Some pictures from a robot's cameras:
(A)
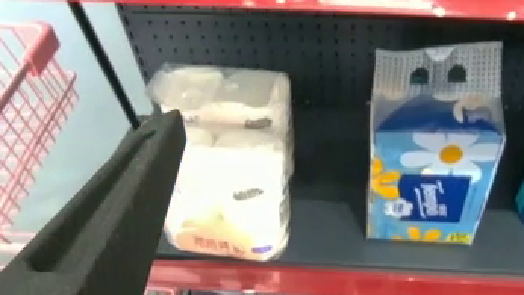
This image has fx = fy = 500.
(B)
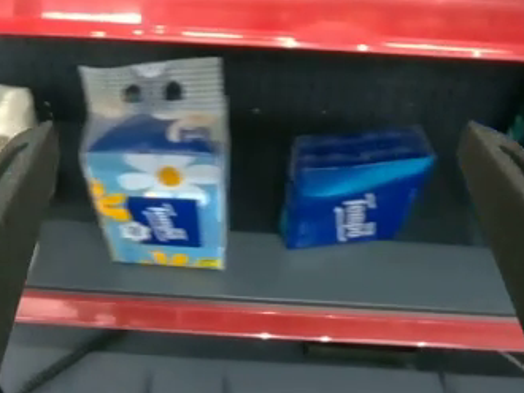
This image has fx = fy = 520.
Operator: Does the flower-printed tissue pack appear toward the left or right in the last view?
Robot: left
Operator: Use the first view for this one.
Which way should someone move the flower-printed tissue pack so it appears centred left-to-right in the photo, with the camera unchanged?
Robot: left
